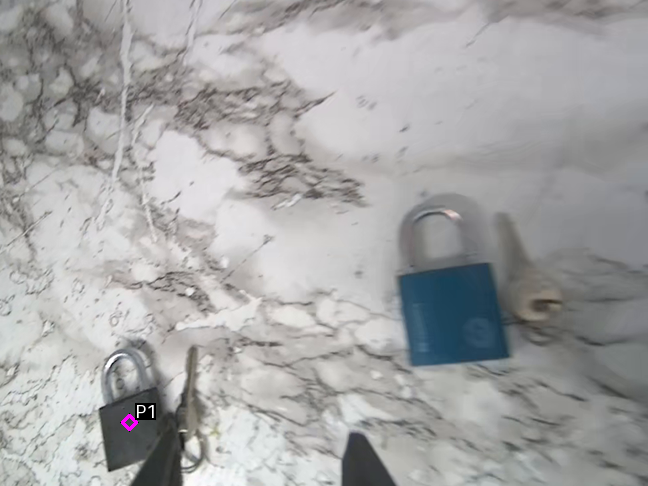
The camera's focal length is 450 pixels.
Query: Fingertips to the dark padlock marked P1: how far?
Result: 144 mm from the fingertips.
